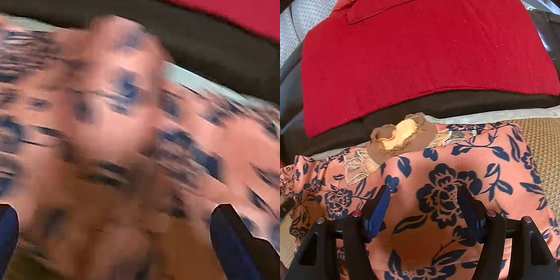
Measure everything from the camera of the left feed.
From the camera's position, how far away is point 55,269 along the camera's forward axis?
149 mm

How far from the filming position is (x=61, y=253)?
153 mm

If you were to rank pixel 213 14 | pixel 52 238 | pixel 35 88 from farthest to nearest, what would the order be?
1. pixel 213 14
2. pixel 35 88
3. pixel 52 238

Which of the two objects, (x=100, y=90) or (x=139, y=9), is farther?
(x=139, y=9)

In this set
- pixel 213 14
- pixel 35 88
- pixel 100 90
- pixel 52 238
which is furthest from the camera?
pixel 213 14

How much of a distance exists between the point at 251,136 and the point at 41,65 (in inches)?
7.45

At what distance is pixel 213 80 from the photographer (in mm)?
364

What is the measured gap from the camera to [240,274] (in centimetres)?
8.6

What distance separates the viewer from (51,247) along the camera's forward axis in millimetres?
154

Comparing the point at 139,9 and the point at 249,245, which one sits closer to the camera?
the point at 249,245

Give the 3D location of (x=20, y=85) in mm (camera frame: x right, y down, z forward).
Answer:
(-97, -44, 238)

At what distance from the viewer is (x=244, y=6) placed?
33.3 centimetres

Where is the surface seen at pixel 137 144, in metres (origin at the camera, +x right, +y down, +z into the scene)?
(-0.002, 0.003, 0.193)

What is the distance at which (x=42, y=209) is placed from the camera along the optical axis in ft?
0.550

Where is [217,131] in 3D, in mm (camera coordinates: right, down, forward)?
(62, -6, 243)

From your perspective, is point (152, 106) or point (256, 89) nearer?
point (152, 106)

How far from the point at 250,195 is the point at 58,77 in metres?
0.176

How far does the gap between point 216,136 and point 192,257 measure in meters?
0.101

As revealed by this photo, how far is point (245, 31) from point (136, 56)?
0.683 feet

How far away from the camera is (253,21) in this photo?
33.7 centimetres

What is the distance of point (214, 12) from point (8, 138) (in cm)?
27.3

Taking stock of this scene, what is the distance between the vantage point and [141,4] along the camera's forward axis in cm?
36.2

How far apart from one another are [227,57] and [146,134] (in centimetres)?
22.2
